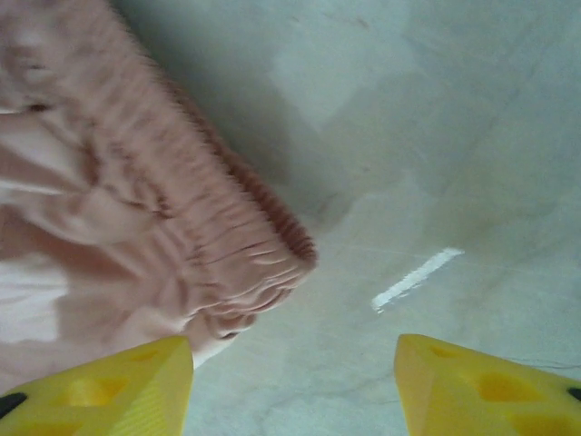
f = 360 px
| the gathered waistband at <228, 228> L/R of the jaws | left |
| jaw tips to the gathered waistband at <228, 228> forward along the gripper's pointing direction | 2.2cm |
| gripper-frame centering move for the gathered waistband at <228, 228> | left 1.8cm; up 2.5cm |
